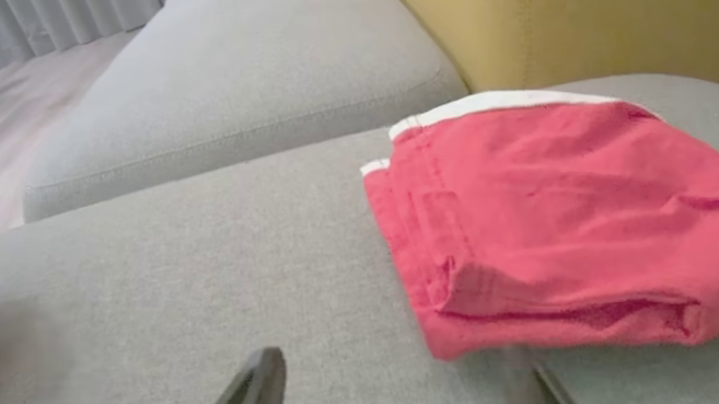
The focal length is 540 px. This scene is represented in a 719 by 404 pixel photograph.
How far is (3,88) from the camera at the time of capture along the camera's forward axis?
10.235ft

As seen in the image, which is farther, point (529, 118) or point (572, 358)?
point (529, 118)

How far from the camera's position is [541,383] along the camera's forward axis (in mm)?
89

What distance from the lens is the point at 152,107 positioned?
2.324 ft

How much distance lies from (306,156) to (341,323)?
216 millimetres

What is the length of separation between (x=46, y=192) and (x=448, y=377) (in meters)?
0.608

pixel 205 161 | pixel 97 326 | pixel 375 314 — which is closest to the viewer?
pixel 375 314

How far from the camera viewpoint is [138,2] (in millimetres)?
3642

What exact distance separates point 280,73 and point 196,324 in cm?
48.3

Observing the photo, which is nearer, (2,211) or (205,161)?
(205,161)

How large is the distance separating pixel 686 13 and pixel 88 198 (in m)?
0.665

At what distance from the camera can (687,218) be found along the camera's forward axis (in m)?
0.227

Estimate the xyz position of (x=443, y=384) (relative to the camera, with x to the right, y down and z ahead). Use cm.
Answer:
(3.3, 7.2, 20.4)

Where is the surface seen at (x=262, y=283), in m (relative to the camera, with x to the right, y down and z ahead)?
(-0.051, 0.042, 0.284)

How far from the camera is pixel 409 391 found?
204 millimetres

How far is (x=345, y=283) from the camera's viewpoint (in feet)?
0.883

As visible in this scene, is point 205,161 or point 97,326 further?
point 205,161

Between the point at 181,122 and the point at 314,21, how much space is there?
0.297 metres

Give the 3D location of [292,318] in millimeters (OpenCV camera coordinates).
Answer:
(-32, 55, 254)

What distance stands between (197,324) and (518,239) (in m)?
0.159

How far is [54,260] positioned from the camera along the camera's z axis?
36.1 centimetres

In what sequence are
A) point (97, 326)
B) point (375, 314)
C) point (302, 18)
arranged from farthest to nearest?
point (302, 18) → point (97, 326) → point (375, 314)

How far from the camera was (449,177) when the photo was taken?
0.259 metres
